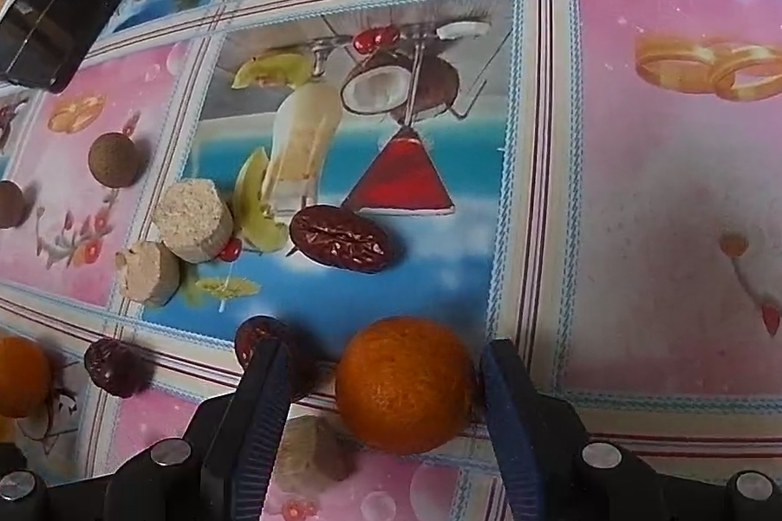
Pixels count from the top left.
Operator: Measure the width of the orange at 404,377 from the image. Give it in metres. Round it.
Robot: approximately 0.03 metres
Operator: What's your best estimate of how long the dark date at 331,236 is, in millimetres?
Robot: approximately 31 millimetres
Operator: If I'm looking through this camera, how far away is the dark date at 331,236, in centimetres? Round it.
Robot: approximately 15 centimetres
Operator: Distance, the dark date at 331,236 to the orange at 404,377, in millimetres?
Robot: approximately 48 millimetres
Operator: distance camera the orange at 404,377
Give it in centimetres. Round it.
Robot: approximately 11 centimetres
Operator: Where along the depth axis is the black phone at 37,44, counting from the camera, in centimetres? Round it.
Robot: approximately 29 centimetres
